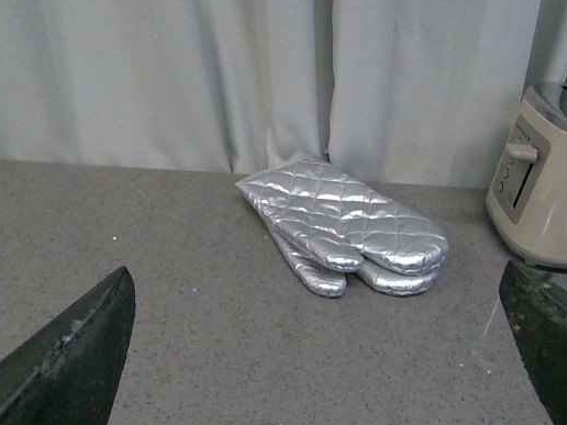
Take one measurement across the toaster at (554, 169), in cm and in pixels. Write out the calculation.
Actual size ~ 22.5 cm
Edge pixels: (554, 84), (554, 266)
Apparent size = 266 - 84 = 182 px
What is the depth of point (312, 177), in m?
0.628
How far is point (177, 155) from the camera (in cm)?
70.2
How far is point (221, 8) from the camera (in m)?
0.578
